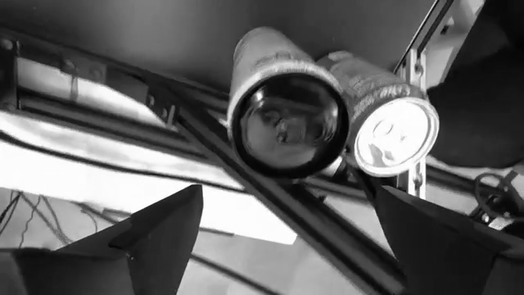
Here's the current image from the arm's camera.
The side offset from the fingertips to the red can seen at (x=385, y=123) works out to 6.3 centimeters right.
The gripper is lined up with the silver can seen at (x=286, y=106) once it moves 0.1 centimeters left and 3.4 centimeters up.
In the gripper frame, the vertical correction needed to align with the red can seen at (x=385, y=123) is 1.6 centimeters up.
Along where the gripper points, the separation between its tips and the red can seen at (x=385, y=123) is 6.0 centimeters.
